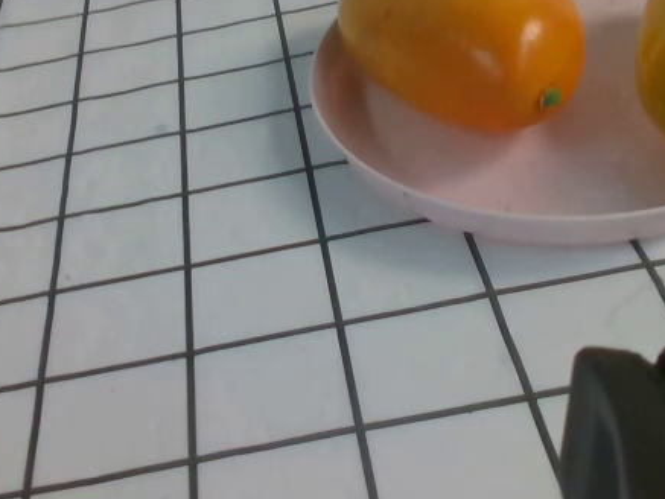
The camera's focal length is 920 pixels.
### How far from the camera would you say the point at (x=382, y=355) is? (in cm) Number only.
27.1

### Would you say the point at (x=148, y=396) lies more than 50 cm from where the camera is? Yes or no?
no

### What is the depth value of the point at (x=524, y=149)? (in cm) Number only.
32.3

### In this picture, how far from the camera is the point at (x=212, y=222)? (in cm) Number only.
32.3

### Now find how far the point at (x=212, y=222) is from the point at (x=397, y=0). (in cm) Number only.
10.1

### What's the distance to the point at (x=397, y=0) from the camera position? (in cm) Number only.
31.6

